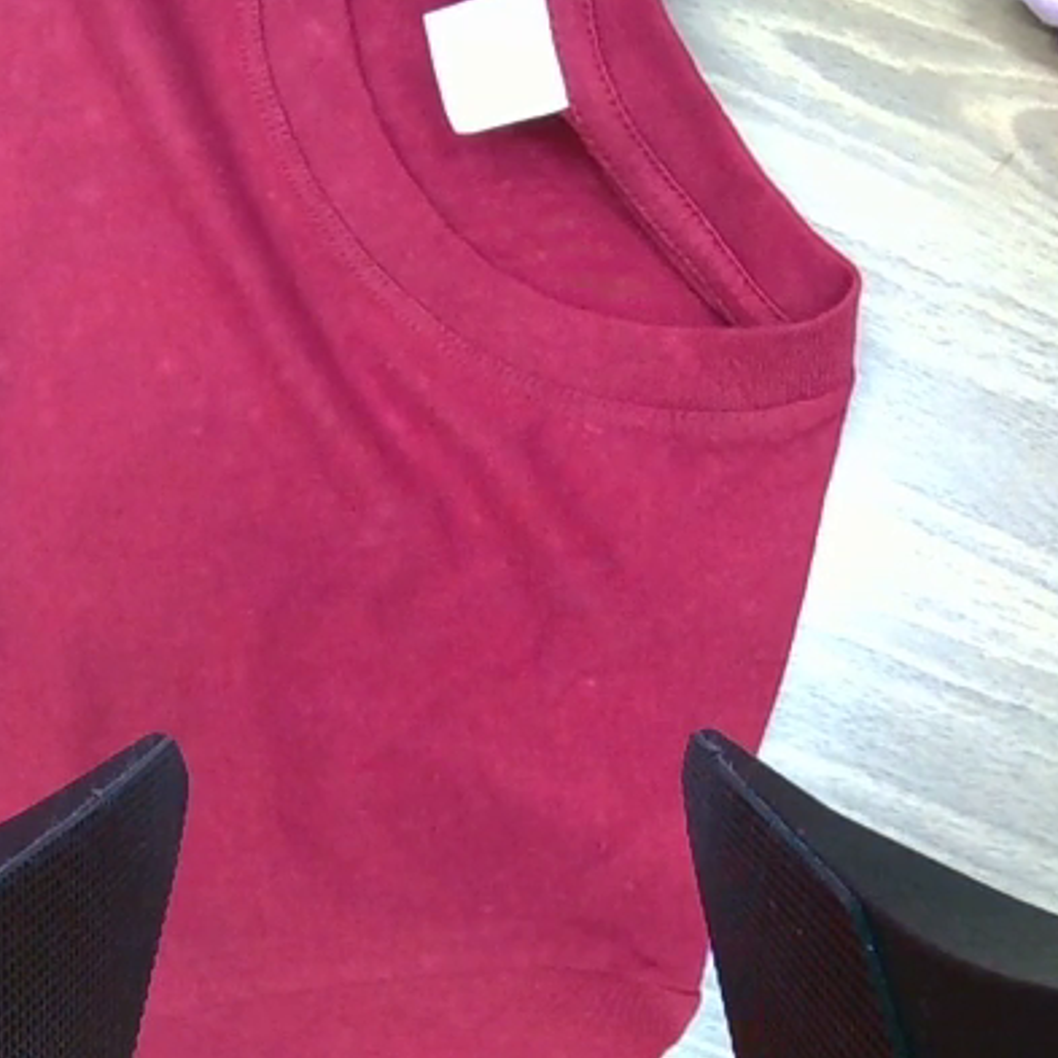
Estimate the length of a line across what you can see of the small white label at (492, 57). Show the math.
Physical size ≈ 2.5 cm
Edge pixels: (437, 72), (552, 43)
Size in the image = √((552 - 437)² + (72 - 43)²) = 119 px
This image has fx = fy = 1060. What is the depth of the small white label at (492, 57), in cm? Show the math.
Depth = focal length · physical size / size in the image = 1060 · 2.5 / 119 = 22.3 cm
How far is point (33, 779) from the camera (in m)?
0.261
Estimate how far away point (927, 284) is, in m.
0.248
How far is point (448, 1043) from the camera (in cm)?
26.7
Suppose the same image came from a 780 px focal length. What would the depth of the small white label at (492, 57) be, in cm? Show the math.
Depth = focal length · physical size / size in the image = 780 · 2.5 / 119 = 16.4 cm
